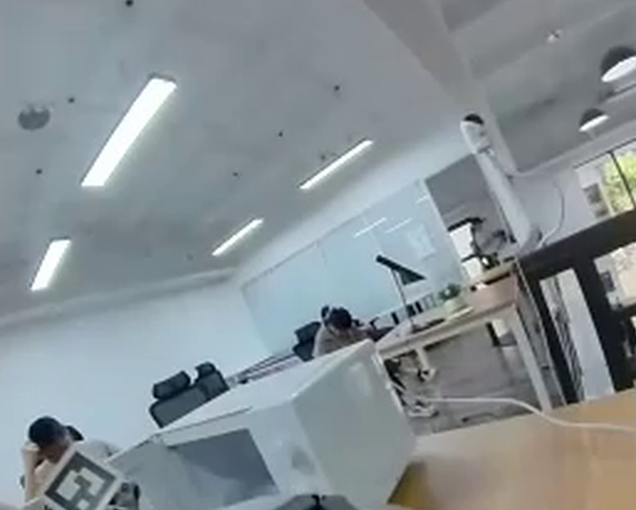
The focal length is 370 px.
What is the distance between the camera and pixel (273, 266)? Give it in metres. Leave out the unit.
6.701

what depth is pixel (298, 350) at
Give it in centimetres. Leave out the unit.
349.9

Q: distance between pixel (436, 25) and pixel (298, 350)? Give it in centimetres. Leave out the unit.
282.7

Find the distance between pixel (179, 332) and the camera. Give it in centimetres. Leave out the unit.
620.7

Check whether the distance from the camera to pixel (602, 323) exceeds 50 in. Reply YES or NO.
NO

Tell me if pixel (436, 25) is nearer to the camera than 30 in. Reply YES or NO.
NO

